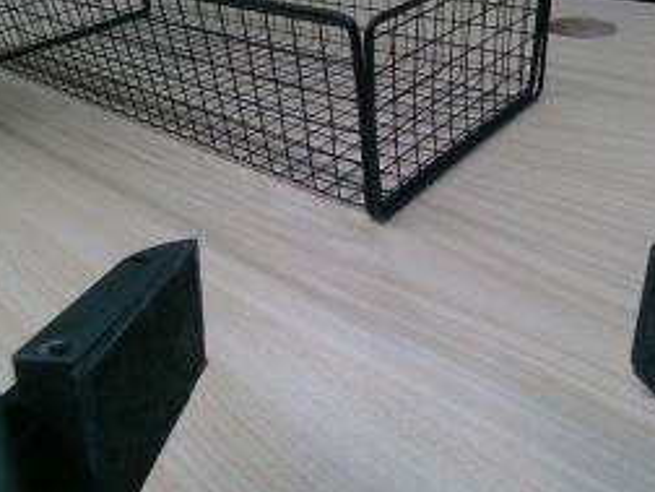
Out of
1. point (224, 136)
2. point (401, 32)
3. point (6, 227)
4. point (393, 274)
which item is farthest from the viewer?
point (401, 32)

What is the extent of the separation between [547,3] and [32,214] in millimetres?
261

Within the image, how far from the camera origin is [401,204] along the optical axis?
0.754ft

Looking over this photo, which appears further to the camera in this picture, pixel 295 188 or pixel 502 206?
pixel 295 188

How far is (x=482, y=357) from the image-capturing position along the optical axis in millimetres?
165

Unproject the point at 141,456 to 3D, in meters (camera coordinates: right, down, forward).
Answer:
(-0.023, 0.027, 0.074)

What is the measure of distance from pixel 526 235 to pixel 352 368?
8.8cm

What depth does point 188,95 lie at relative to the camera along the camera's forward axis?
1.119ft

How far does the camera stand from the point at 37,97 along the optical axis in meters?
0.365

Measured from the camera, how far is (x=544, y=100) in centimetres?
29.5

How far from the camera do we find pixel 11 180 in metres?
0.281

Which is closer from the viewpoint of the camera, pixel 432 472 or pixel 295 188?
pixel 432 472

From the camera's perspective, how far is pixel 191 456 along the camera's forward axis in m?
0.152

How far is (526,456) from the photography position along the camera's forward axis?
140 mm

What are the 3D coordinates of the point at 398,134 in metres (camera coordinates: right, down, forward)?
(0.036, -0.056, 0.278)

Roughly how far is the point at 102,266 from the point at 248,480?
112 mm

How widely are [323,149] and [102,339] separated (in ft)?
0.714

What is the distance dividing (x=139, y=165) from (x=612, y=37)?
310mm

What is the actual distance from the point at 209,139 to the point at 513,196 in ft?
0.517

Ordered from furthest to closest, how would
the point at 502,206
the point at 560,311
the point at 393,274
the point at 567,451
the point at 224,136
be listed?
the point at 224,136 → the point at 502,206 → the point at 393,274 → the point at 560,311 → the point at 567,451

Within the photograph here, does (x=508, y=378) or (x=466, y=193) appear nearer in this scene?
(x=508, y=378)

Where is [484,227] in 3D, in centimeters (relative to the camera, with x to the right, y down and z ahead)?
(6.1, -0.7, 21.4)

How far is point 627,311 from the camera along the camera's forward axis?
17.3 cm
